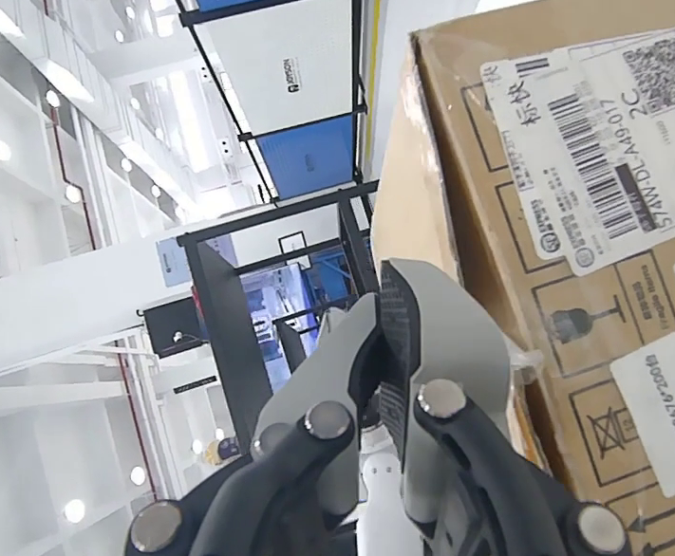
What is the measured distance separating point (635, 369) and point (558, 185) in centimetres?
7.6

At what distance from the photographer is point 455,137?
0.17 metres

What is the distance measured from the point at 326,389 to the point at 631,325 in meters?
0.13

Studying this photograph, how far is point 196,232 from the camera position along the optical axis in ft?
3.18

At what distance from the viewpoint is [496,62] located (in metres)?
0.18

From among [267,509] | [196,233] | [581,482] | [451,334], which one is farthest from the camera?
[196,233]

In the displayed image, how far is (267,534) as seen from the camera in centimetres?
6.9

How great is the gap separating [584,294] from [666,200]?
53 millimetres

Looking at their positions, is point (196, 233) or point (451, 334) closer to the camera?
point (451, 334)

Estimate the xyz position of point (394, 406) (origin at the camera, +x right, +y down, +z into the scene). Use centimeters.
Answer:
(1.3, 3.2, 11.0)

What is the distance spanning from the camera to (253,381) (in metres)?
1.02

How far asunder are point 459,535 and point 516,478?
1.7cm

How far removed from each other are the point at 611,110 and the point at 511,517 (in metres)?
0.17

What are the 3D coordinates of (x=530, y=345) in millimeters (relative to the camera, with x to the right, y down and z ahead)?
(70, 27, 162)

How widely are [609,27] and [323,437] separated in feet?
0.66

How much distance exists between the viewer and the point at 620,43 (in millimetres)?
174

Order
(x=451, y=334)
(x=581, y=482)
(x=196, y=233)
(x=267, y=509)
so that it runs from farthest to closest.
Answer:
(x=196, y=233), (x=581, y=482), (x=451, y=334), (x=267, y=509)

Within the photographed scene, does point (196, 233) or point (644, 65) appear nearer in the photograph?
point (644, 65)

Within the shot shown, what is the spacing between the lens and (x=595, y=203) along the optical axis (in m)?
0.17

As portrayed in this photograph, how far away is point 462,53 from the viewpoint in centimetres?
17.7

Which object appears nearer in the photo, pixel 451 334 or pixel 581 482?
pixel 451 334

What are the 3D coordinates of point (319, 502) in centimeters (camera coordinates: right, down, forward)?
(-0.3, 4.0, 8.1)

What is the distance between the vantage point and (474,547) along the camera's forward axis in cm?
7.0
